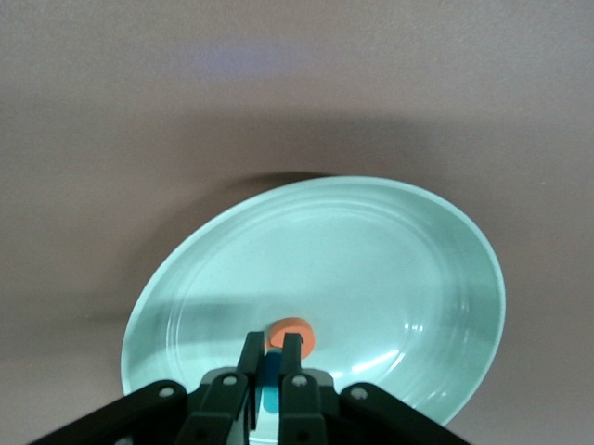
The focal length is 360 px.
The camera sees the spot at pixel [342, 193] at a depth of 16 centimeters.
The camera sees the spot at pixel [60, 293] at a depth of 17 centimeters.
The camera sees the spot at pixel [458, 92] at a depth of 17 centimeters.
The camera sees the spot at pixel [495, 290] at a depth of 19 centimeters.
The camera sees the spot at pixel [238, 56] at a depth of 14 centimeters.
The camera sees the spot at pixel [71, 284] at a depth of 17 centimeters.
